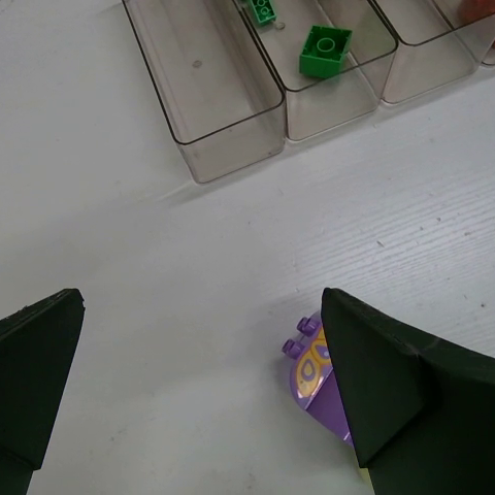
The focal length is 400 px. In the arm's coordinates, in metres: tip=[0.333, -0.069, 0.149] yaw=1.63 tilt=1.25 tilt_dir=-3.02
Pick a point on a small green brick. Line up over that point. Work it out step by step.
Small green brick: pixel (325, 52)
Going straight down, the gripper lands at: (244, 344)
Gap right in the image ≈ 0.073 m
Gap up in the image ≈ 0.210 m
Image right, in the arm's axes = (cos(yaw), sin(yaw)) = (cos(1.63), sin(1.63)) = (-0.059, 0.998)
Image up, in the arm's axes = (-sin(yaw), cos(yaw)) = (-0.998, -0.059)
Move = gap right · image right + gap up · image up = 0.073 · (-0.059, 0.998) + 0.210 · (-0.998, -0.059) = (-0.214, 0.060) m
New position = tip + move = (0.333, -0.069) + (-0.214, 0.060) = (0.119, -0.009) m
Length of the move = √((-0.214)² + 0.060²) = 0.222 m
Lined up before the move (within 0.02 m)? 0.222 ≥ 0.02, so no
